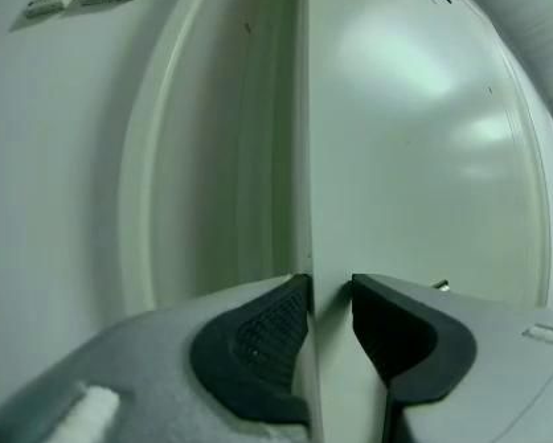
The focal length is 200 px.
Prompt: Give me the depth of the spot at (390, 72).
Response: ~11.5 centimetres.

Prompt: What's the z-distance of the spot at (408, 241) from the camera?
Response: ~12.7 centimetres.

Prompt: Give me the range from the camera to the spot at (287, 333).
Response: ~10.1 centimetres.

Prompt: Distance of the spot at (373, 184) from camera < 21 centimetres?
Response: Yes.

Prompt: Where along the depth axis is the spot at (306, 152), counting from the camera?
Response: ~11.3 centimetres.

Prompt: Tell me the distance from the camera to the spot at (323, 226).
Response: ~11.5 centimetres.

